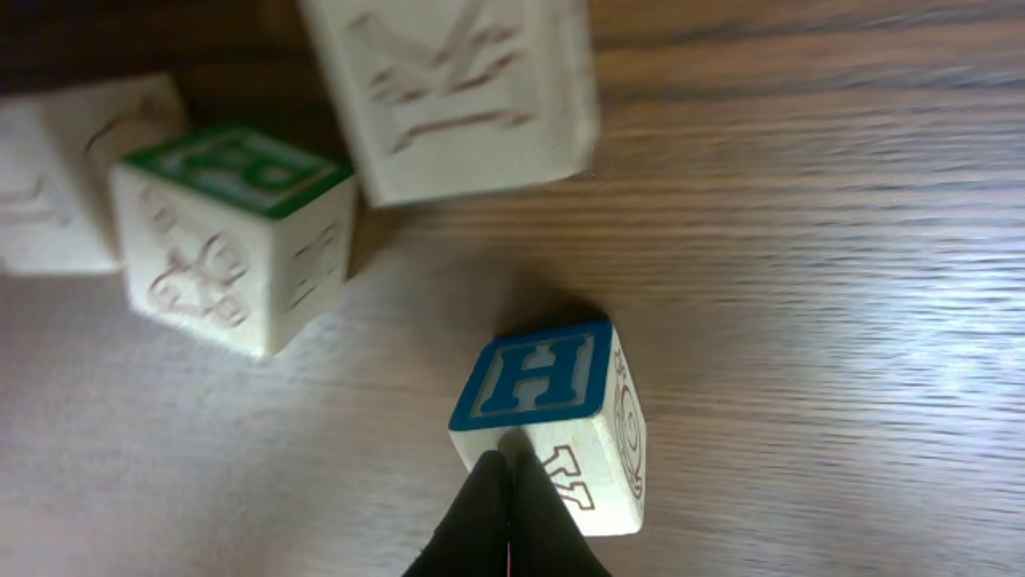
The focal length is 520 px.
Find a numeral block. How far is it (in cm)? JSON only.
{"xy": [236, 205], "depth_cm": 8.3}
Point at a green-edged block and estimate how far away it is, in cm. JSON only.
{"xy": [229, 162], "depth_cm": 9.2}
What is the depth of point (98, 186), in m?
0.09
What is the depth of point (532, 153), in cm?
7.4
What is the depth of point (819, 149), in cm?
8.7
